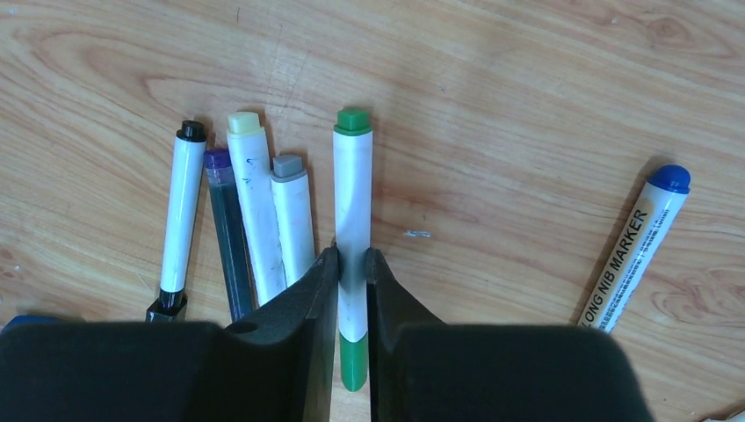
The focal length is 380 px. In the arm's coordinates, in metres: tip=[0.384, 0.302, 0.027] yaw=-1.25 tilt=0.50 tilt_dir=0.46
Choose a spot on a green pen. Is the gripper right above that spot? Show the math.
Green pen: at (353, 193)
Where the gripper would land: (354, 254)
Error right in the picture ≈ 0.002 m
Error up in the picture ≈ 0.030 m
Picture right, in the arm's axes = (cos(yaw), sin(yaw)) = (cos(-1.25), sin(-1.25)) = (0.315, -0.949)
Picture up, in the arm's axes = (-sin(yaw), cos(yaw)) = (0.949, 0.315)
Move = error right × picture right + error up × picture up = 0.002 × (0.315, -0.949) + 0.030 × (0.949, 0.315) = (0.029, 0.008) m
Goal = tip + move = (0.384, 0.302) + (0.029, 0.008) = (0.413, 0.310) m
Distance to move = √(0.029² + 0.008²) = 0.030 m
Lined up (within 0.02 m)? 0.030 ≥ 0.02, so no
